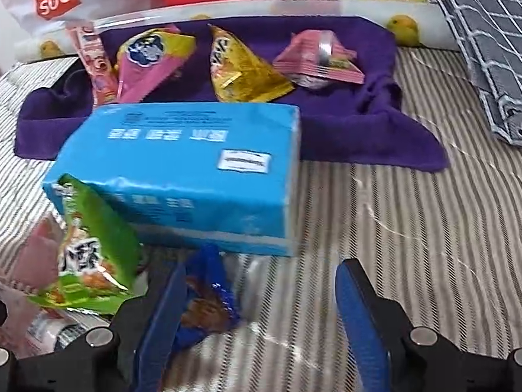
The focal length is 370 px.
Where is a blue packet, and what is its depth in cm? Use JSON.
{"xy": [207, 296], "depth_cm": 18.9}
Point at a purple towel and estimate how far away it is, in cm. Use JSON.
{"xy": [361, 129], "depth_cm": 24.9}
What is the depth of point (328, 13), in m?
0.395
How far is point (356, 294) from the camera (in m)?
0.094
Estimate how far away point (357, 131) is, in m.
0.250
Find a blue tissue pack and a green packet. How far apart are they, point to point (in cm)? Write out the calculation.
Blue tissue pack: pixel (184, 165), depth ≈ 19.5 cm
Green packet: pixel (89, 255), depth ≈ 15.9 cm
Offset across the image ≈ 6.0 cm
Depth offset = 19.5 - 15.9 = 3.6 cm
Straight-line distance = √(offset across the image² + depth offset²) = √(6.0² + 3.6²) = 7.0 cm
